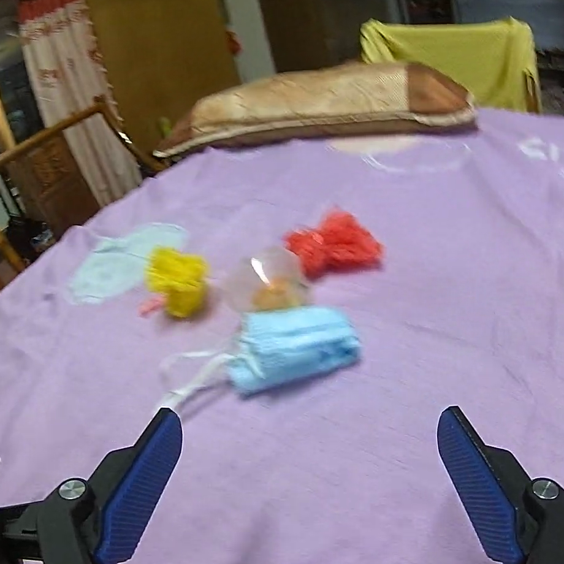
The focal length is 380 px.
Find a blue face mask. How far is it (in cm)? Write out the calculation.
Position in the image: (284, 347)
Edge pixels: (244, 317), (264, 390)
Span in pixels = √((264 - 244)² + (390 - 317)²) = 76 px
Actual span ≈ 4.3 cm
Distance from the camera = focal length · actual span / span in pixels = 380 · 4.3 / 76 = 21.5 cm
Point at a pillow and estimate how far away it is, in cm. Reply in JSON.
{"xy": [352, 97], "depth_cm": 55.0}
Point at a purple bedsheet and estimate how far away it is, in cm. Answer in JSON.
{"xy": [311, 548], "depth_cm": 14.2}
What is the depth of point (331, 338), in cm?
20.9
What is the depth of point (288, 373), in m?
0.20
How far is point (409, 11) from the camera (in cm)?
368.3
